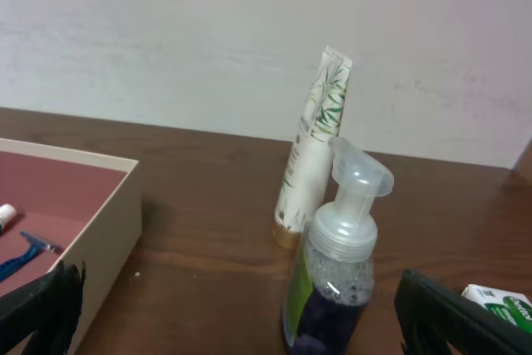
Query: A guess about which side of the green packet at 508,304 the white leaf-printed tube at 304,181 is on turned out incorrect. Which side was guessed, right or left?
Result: right
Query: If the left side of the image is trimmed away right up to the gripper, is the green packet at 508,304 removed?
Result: no
